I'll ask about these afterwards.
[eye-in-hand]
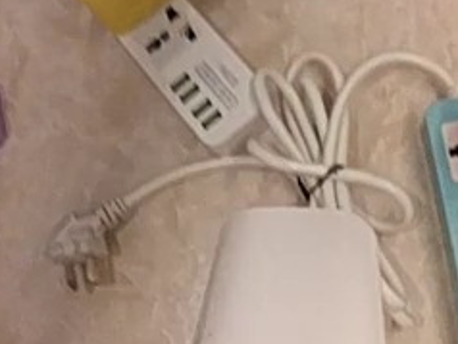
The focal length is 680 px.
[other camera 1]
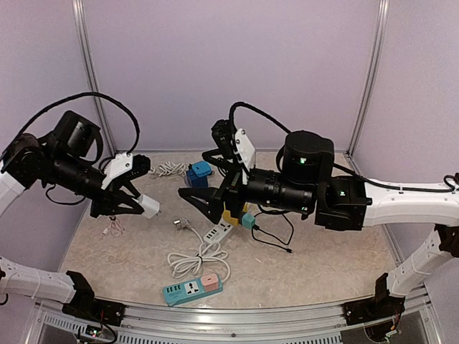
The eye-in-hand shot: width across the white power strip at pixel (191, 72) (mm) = 48
